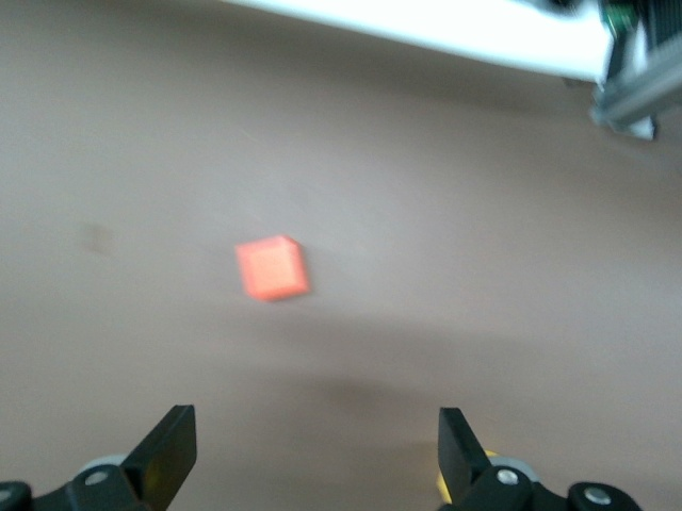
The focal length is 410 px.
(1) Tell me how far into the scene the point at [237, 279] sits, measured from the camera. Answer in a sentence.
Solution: The camera depth at the point at [237, 279] is 431 mm.
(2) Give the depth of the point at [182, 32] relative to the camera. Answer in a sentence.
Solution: Along the camera's viewing axis, the point at [182, 32] is 430 mm out.
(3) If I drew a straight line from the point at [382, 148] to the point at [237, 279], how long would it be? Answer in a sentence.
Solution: The point at [237, 279] lies at a distance from the point at [382, 148] of about 205 mm.
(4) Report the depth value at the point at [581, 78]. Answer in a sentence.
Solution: The picture puts the point at [581, 78] at a depth of 439 mm.
